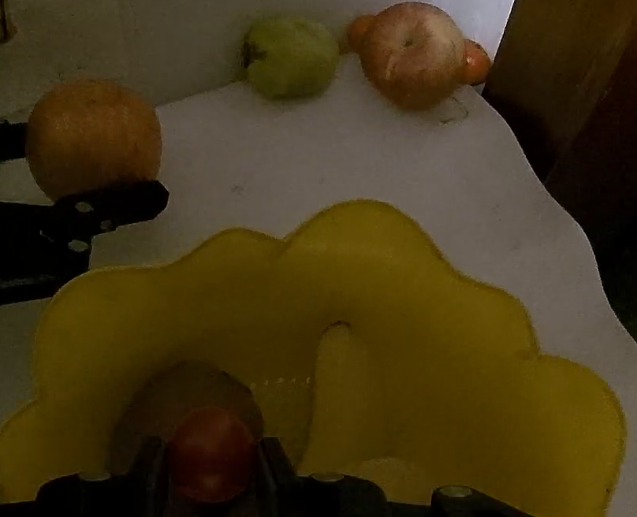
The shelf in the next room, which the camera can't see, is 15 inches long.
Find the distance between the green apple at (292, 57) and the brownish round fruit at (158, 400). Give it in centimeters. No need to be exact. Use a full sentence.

As the crow flies, the green apple at (292, 57) to the brownish round fruit at (158, 400) is 22 centimetres.

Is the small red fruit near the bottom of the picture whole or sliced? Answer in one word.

Whole

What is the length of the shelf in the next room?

15 inches

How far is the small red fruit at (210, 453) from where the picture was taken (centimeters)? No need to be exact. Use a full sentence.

The estimated depth of the small red fruit at (210, 453) from the camera is 13 centimetres.

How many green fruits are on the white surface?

Just one

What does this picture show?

A dim view of a yellow scalloped container with a red fruit held over it by a black gripper, and several other fruits on a white surface behind.

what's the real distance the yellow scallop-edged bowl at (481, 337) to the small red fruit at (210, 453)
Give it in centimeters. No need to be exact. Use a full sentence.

A straight line from the yellow scallop-edged bowl at (481, 337) to the small red fruit at (210, 453) would be 12 centimetres long.

